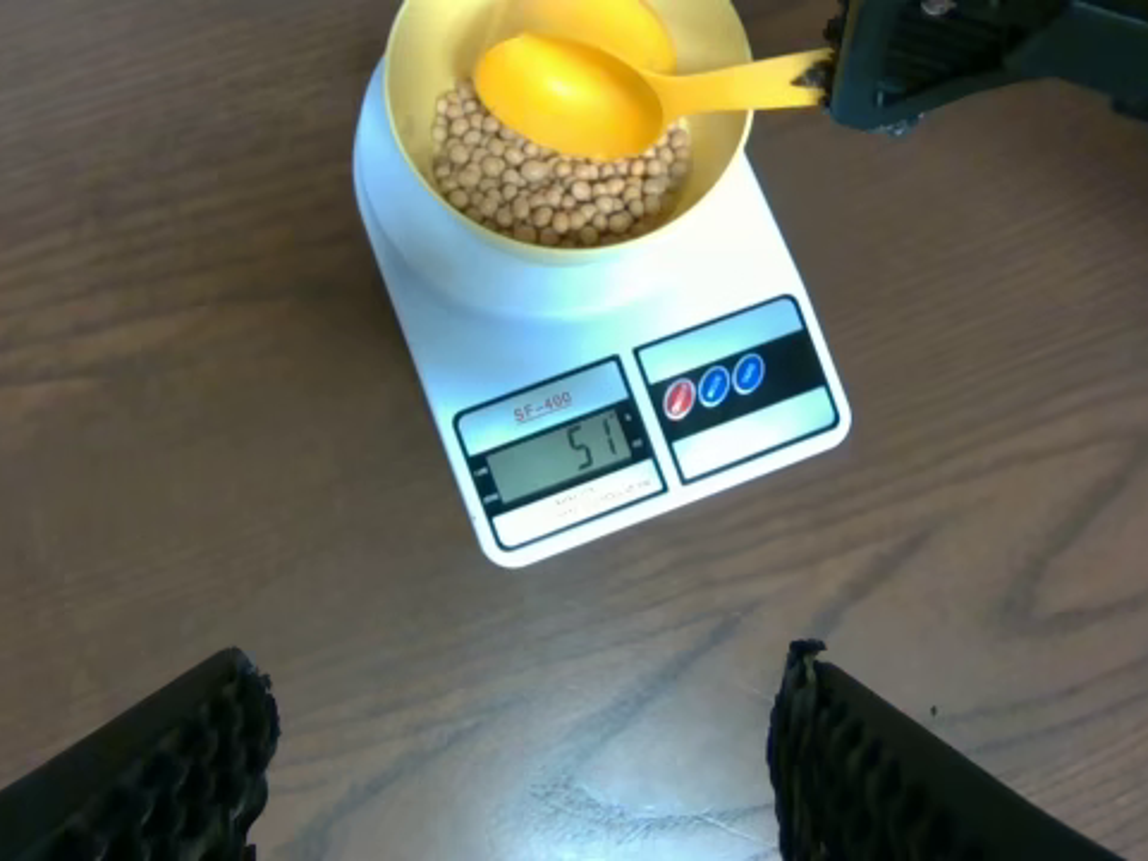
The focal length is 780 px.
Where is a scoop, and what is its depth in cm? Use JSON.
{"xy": [589, 106], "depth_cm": 25.9}
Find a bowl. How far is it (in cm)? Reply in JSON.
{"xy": [436, 49], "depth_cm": 26.4}
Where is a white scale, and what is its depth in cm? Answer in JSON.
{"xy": [627, 374], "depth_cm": 29.5}
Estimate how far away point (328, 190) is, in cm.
32.6
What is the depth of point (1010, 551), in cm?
30.7
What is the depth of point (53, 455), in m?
0.306
